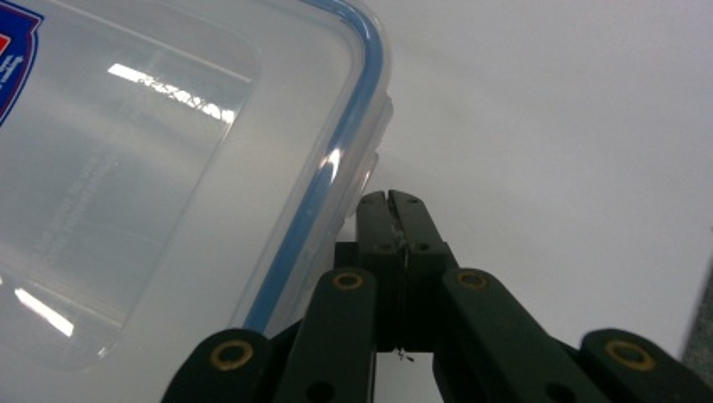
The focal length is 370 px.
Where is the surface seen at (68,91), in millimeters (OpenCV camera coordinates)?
(-134, -51, 169)

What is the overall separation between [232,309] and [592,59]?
21.6 centimetres

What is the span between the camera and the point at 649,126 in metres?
0.18

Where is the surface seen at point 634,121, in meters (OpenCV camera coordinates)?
(0.140, -0.040, 0.183)

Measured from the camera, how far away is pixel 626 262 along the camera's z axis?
0.17m

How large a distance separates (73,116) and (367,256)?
0.549 ft

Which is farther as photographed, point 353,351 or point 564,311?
point 564,311

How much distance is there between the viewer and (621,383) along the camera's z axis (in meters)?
0.05

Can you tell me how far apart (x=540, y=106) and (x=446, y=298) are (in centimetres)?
15.4

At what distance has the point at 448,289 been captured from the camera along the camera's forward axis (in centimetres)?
6.9

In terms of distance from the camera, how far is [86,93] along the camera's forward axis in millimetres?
169

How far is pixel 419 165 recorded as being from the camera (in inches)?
7.05

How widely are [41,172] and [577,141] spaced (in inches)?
9.94

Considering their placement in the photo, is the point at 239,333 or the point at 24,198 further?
the point at 24,198

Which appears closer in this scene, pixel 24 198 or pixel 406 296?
pixel 406 296

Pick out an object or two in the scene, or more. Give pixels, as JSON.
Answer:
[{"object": "lid", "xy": [169, 168]}]

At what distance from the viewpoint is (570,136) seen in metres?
0.18

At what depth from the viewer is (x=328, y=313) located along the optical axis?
0.205ft
